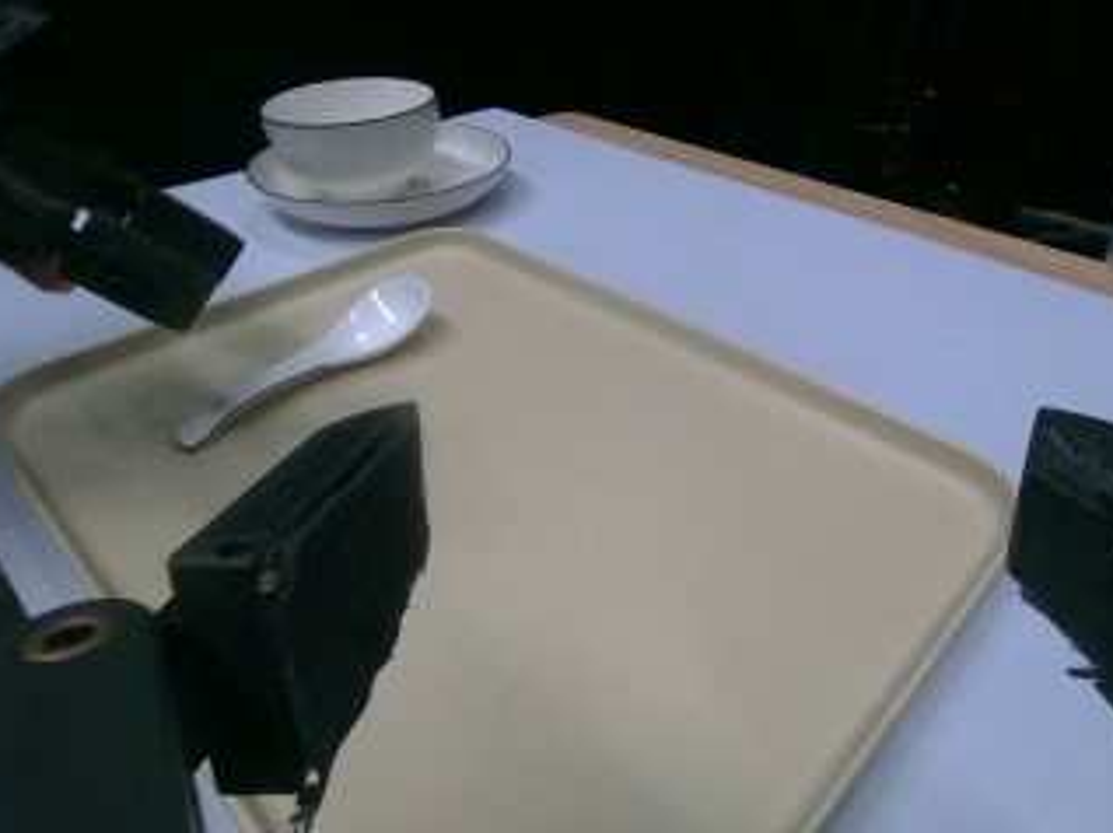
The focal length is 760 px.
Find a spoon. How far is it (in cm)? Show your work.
Pixel: (323, 351)
Edges: (186, 450), (427, 289)
Size in the image = √((427 − 186)² + (450 − 289)²) = 290 px
Actual size ≈ 13.2 cm
Distance from the camera = focal length × actual size / size in the image = 760 × 13.2 / 290 = 34.6 cm
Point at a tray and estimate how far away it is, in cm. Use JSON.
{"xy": [656, 519], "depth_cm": 28.9}
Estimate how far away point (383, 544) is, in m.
0.086
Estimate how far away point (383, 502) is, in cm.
8.6
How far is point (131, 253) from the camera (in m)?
0.241
